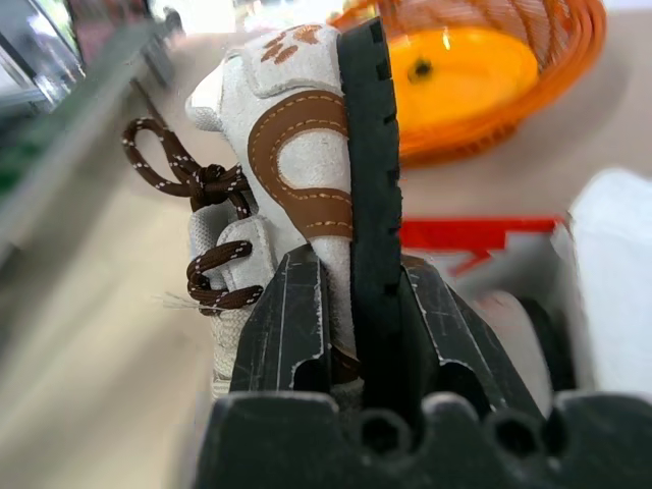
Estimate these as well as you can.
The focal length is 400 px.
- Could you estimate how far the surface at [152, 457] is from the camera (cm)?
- 23.7 centimetres
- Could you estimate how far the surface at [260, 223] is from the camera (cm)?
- 10.5 centimetres
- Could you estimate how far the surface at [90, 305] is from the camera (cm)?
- 33.7 centimetres
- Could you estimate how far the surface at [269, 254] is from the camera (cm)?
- 10.4 centimetres
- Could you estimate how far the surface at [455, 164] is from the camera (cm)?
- 31.3 centimetres
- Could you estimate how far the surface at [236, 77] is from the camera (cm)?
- 10.7 centimetres
